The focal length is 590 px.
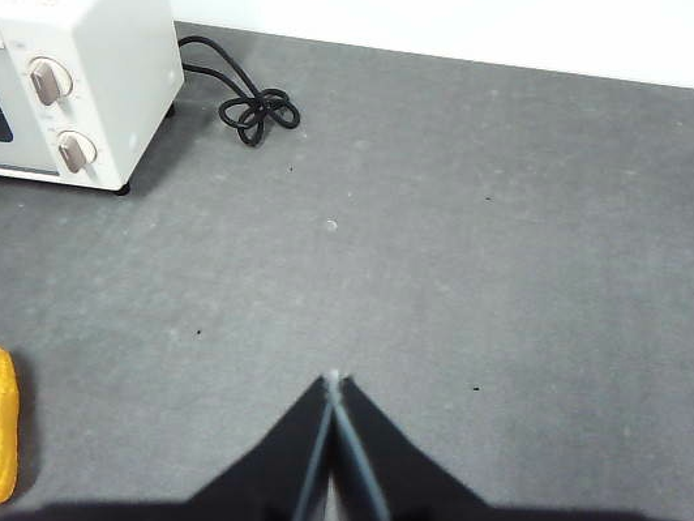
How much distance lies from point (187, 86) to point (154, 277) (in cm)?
31.9

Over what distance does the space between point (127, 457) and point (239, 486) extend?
0.413m

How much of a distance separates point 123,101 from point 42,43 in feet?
0.316

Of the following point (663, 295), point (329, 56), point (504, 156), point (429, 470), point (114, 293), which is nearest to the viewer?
point (429, 470)

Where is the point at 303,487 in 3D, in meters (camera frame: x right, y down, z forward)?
(-0.006, 0.032, 0.082)

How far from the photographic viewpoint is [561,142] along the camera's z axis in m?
0.736

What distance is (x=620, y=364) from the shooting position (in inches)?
20.85

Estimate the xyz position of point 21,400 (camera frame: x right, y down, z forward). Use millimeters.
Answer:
(-262, 113, 469)

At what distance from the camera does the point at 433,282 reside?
22.76 inches

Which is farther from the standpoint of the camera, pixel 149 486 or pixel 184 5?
pixel 184 5

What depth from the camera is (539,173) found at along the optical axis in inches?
27.38

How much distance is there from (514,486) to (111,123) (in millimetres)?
457

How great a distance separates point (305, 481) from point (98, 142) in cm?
50.6

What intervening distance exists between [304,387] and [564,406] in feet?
0.722

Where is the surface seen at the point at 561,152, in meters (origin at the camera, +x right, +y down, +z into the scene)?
(0.260, -0.131, 0.724)

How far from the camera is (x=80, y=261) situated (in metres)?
0.566

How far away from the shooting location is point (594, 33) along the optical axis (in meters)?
0.796

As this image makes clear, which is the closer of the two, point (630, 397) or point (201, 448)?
point (201, 448)

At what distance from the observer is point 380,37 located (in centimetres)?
84.9

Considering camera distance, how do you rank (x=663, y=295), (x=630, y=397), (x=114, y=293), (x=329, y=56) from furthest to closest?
1. (x=329, y=56)
2. (x=663, y=295)
3. (x=114, y=293)
4. (x=630, y=397)

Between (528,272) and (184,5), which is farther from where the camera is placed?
(184,5)

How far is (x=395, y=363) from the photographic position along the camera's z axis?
0.516 m

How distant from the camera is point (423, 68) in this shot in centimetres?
83.2
